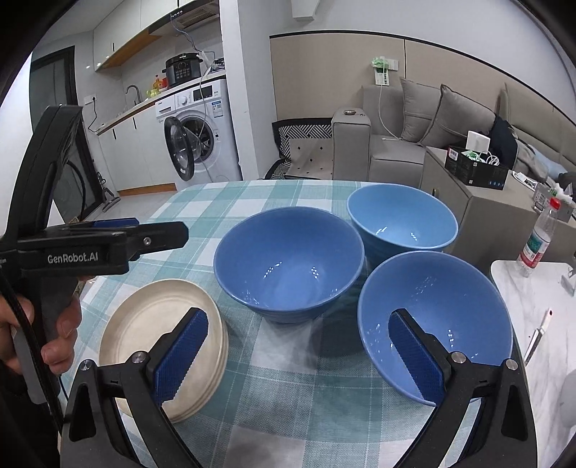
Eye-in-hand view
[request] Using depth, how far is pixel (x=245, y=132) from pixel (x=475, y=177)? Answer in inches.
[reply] 50.7 inches.
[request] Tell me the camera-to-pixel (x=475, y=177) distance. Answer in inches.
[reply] 16.5 inches.
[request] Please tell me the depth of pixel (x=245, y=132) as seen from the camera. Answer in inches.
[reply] 49.3 inches.
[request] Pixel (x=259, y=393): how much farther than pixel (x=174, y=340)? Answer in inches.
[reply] 4.8 inches.
